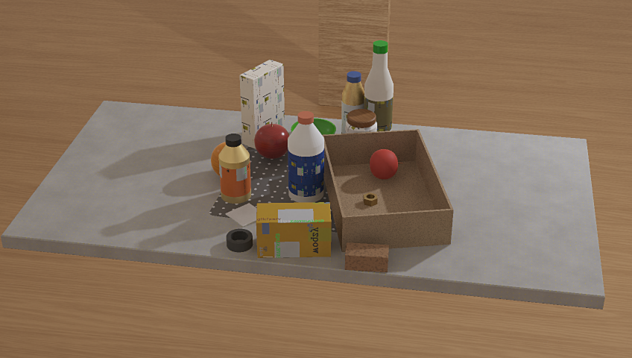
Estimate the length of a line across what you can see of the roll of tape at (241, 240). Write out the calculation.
Physical size ≈ 4.6 cm
Endpoints: (226, 240), (252, 240)
Size in the image = 252 − 226 = 26 px
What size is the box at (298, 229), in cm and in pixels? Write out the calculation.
Physical size ≈ 13.0 cm
Endpoints: (256, 230), (330, 229)
Size in the image = √((330 − 256)² + (230 − 229)²) = 74 px
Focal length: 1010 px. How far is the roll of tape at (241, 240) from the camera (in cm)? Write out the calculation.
Distance from the camera = focal length × physical size / size in the image = 1010 × 4.6 / 26 = 178.7 cm
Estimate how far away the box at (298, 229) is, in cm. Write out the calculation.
Distance from the camera = focal length × physical size / size in the image = 1010 × 13.0 / 74 = 177.4 cm
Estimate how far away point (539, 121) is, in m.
4.148
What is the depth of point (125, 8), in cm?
519.0
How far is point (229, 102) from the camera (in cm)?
429.7
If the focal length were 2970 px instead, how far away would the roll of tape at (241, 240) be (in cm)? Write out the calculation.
Distance from the camera = focal length × physical size / size in the image = 2970 × 4.6 / 26 = 525.5 cm
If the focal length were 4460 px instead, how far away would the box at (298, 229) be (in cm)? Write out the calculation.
Distance from the camera = focal length × physical size / size in the image = 4460 × 13.0 / 74 = 783.5 cm
